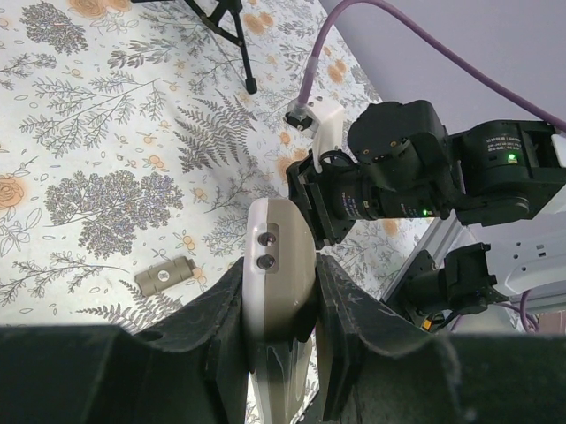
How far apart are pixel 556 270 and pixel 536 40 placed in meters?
0.42

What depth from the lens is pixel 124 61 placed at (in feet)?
1.45

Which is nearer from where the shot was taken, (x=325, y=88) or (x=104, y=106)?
(x=104, y=106)

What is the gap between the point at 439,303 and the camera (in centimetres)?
56.2

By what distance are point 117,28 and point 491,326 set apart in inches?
30.35

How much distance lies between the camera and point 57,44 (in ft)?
1.31

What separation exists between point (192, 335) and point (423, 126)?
250mm

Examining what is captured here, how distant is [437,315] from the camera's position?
61.7 cm

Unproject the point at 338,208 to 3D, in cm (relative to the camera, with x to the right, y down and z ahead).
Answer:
(5.7, -0.4, 39.0)

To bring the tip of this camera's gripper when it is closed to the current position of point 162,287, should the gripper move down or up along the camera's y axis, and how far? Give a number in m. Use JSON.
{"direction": "down", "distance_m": 0.054}

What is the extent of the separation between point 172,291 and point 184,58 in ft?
1.01

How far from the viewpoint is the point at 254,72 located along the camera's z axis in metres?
0.58

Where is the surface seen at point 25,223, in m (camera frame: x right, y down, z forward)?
(-0.217, 0.009, 0.324)

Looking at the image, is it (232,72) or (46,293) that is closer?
(46,293)

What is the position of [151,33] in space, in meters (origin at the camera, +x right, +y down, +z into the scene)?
(-0.166, -0.226, 0.484)

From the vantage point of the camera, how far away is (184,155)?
447mm

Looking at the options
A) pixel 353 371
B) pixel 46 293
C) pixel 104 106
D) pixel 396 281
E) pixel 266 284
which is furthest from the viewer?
pixel 396 281

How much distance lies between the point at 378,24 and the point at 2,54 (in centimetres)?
65.3

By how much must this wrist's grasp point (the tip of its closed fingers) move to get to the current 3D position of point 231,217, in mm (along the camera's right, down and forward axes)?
(-64, -13, 307)

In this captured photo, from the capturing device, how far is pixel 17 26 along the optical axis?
381 millimetres

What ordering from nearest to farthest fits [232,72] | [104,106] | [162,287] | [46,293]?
[46,293], [162,287], [104,106], [232,72]

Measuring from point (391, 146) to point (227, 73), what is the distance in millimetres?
338

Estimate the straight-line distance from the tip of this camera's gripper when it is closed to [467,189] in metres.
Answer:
0.23

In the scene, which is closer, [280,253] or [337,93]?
[280,253]

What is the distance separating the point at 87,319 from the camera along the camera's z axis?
32.6 cm

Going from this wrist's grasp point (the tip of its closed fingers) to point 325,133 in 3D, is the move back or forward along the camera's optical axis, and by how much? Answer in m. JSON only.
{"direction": "forward", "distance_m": 0.231}

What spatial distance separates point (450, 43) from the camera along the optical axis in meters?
0.70
